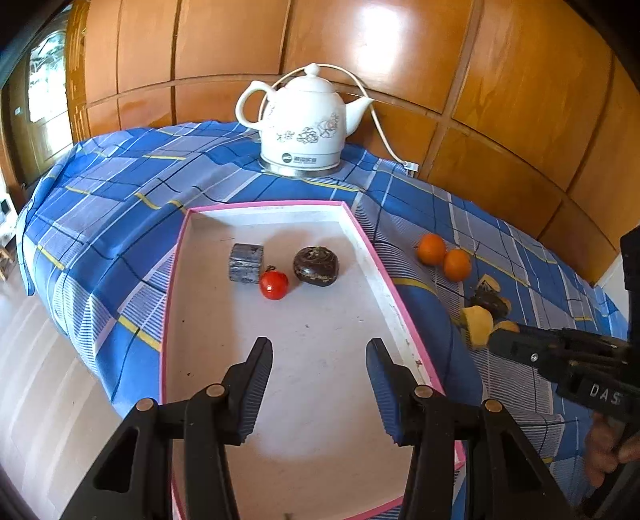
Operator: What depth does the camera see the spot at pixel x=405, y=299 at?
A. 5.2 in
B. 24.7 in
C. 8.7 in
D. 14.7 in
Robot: C
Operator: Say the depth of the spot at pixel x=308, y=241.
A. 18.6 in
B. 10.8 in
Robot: B
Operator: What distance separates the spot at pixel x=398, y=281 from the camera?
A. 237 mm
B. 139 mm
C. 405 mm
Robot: A
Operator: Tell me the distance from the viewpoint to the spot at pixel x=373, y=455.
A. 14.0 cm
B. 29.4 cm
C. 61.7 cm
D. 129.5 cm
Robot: A
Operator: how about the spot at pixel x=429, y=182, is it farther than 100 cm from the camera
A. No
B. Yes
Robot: A
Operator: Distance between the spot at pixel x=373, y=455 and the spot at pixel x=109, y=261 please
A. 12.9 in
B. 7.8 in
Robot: A
